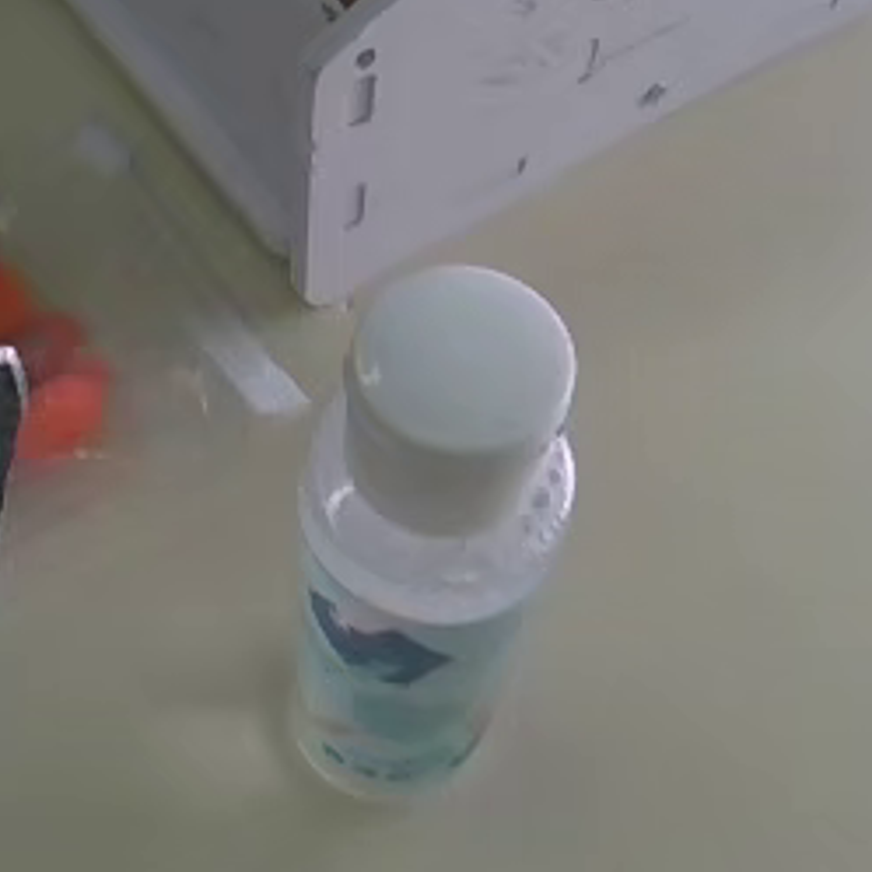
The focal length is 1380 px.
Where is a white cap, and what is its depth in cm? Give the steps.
Location: (460, 362)
Endpoints: (410, 525), (493, 276)
Apparent span = √((493 - 410)² + (525 - 276)²) = 262 px
True span ≈ 2.8 cm
Depth = focal length × true span / apparent span = 1380 × 2.8 / 262 = 14.7 cm
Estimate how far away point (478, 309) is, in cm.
14.0
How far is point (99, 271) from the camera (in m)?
0.262
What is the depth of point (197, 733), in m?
0.211
